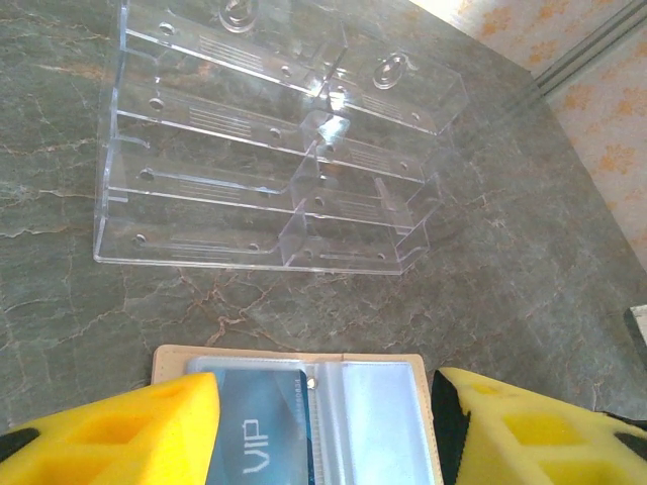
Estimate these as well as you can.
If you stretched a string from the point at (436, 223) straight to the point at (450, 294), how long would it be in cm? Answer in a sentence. The vector from the point at (436, 223) to the point at (450, 294) has a length of 6.6 centimeters.
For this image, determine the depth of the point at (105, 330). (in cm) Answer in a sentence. The camera sees the point at (105, 330) at a depth of 17.0 centimeters.
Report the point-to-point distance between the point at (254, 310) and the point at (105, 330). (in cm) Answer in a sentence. Measured in 3D, the distance from the point at (254, 310) to the point at (105, 330) is 7.2 centimeters.
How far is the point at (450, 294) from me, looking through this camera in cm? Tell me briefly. The point at (450, 294) is at a depth of 31.0 centimeters.
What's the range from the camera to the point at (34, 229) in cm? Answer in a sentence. The distance from the camera to the point at (34, 229) is 17.3 centimeters.
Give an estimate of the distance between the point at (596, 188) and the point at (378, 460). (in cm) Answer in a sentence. Measured in 3D, the distance from the point at (596, 188) to the point at (378, 460) is 64.5 centimeters.
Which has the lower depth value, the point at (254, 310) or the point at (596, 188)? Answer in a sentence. Looking at the point at (254, 310) and the point at (596, 188), the camera sits closer to the point at (254, 310).
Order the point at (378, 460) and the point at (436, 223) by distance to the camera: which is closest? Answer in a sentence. Looking at the point at (378, 460) and the point at (436, 223), the camera sits closer to the point at (378, 460).
